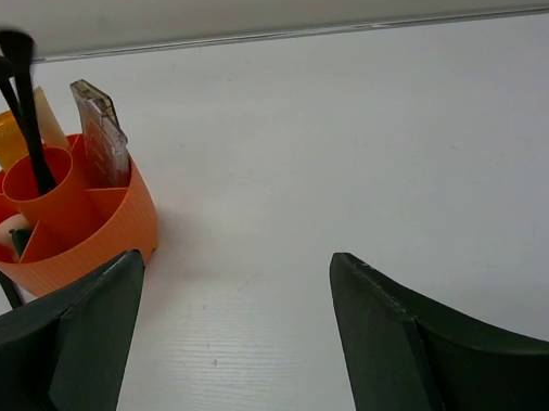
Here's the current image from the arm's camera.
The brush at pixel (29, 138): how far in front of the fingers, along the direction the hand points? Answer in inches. About 7.3in.
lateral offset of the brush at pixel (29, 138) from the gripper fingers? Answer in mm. Roughly 169mm to the left.
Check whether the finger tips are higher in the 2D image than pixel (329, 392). Yes.
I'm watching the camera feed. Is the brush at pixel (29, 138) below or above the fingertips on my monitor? In the camera image, the brush at pixel (29, 138) is above the fingertips.
